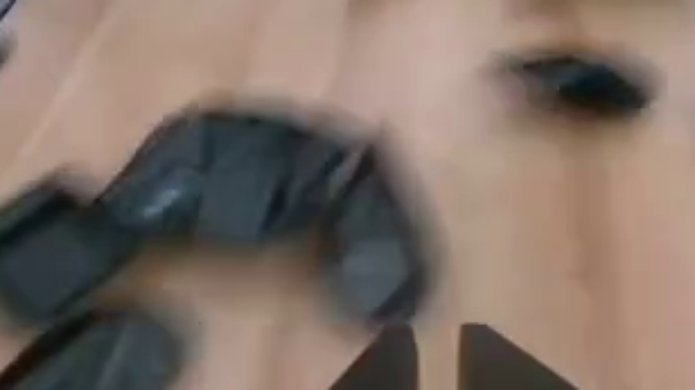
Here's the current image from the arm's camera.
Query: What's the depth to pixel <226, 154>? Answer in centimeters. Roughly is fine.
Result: 33 centimeters
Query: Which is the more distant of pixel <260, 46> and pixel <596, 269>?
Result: pixel <260, 46>
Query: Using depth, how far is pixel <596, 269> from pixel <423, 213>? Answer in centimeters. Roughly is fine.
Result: 8 centimeters
